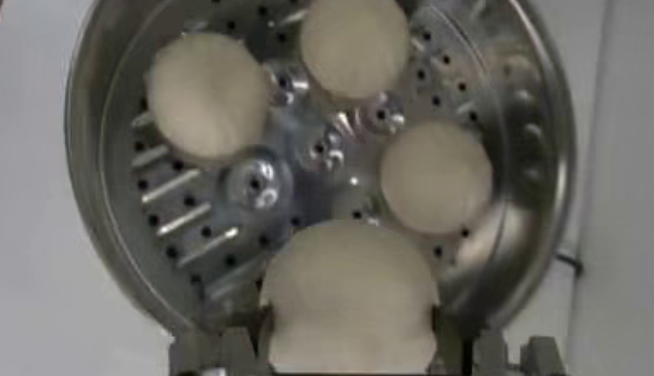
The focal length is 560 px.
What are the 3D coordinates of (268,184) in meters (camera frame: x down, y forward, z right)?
(-0.002, 0.369, -0.038)

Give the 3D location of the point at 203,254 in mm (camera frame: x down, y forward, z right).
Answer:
(42, 355, -78)

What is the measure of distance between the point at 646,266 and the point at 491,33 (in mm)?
272

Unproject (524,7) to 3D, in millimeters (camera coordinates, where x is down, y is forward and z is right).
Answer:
(-112, 348, 122)

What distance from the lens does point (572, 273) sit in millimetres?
570

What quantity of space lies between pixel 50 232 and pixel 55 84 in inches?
5.18

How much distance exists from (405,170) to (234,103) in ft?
0.38

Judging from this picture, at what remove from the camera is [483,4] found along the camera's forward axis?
0.37 m

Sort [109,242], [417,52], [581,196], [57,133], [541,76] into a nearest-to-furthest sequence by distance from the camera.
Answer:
[109,242] → [541,76] → [417,52] → [57,133] → [581,196]

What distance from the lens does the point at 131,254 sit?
0.34 metres

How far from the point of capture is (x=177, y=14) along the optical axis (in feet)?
1.23

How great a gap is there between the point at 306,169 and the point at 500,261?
13.7 cm

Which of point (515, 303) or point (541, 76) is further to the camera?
point (541, 76)

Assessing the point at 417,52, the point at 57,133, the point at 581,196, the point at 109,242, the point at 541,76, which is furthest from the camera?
the point at 581,196

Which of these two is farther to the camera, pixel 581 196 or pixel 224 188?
pixel 581 196

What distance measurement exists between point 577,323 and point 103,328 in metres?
0.45

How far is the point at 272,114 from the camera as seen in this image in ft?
1.23

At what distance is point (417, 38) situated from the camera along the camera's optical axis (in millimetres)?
409

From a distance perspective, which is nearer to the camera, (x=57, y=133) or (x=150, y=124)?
(x=150, y=124)

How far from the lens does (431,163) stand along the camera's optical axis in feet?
1.15

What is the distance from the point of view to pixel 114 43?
326 millimetres

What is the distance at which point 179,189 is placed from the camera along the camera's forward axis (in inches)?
14.11

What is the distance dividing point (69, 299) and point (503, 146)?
0.37 metres
